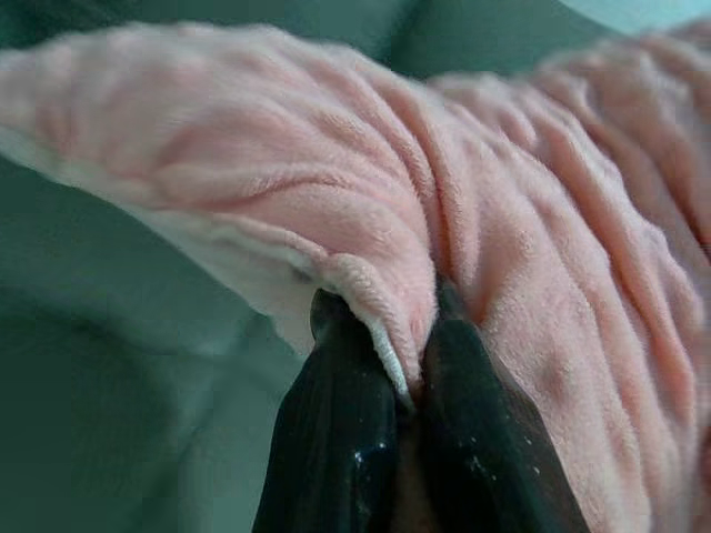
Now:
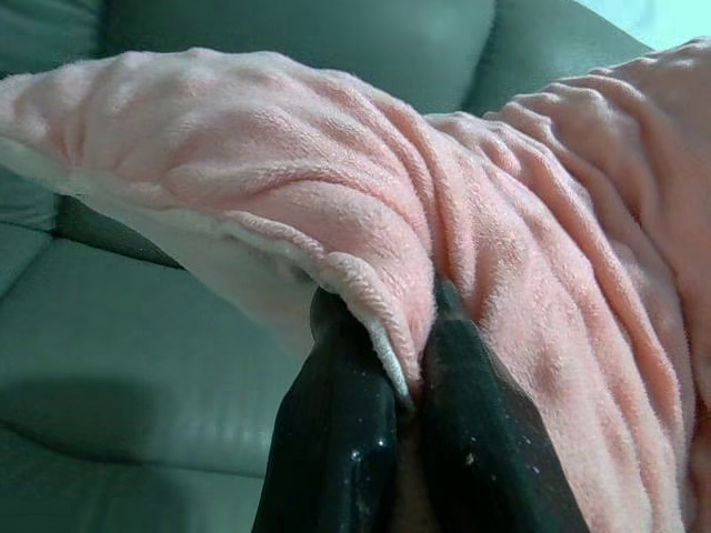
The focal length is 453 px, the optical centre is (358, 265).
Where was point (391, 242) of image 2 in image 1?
moved
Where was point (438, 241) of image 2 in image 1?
moved
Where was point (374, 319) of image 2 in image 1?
moved
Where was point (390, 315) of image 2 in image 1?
moved
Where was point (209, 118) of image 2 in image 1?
moved
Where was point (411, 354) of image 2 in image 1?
moved
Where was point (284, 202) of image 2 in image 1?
moved
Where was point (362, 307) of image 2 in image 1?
moved
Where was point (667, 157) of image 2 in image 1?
out of view
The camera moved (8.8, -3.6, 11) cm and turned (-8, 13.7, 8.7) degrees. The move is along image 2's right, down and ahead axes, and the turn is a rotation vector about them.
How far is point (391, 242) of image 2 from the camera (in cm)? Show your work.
Match in image 1: it moved, so can't triangulate
Estimated depth ≈ 7.5 cm
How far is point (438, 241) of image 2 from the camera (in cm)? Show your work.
Match in image 1: it moved, so can't triangulate
Estimated depth ≈ 10.2 cm
